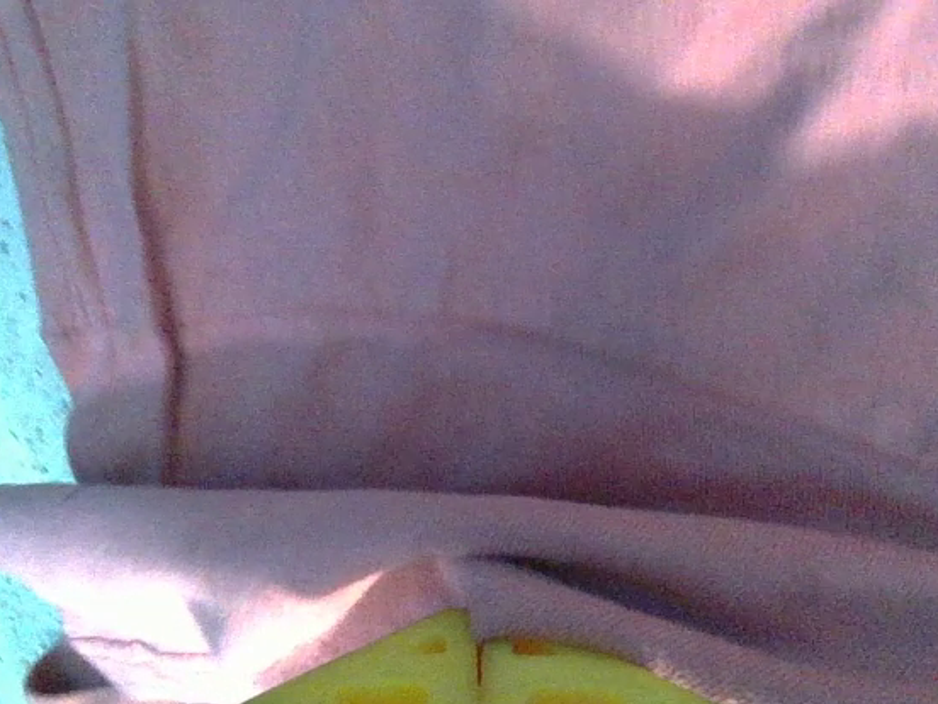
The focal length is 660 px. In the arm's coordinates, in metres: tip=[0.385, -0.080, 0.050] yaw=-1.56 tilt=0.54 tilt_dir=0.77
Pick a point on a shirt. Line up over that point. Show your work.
Shirt: pixel (522, 257)
Spot straight below the gripper: (548, 575)
Gap right in the picture ≈ -0.005 m
Gap up in the picture ≈ 0.058 m
Picture right, in the arm's axes = (cos(yaw), sin(yaw)) = (cos(-1.56), sin(-1.56)) = (0.011, -1.000)
Picture up, in the arm's axes = (-sin(yaw), cos(yaw)) = (1.000, 0.011)
Move = gap right × picture right + gap up × picture up = -0.005 × (0.011, -1.000) + 0.058 × (1.000, 0.011) = (0.058, 0.006) m
Goal = tip + move = (0.385, -0.080) + (0.058, 0.006) = (0.443, -0.074) m
Length of the move = √(0.058² + 0.006²) = 0.058 m
Lined up before the move (within 0.02 m)? 0.058 ≥ 0.02, so no
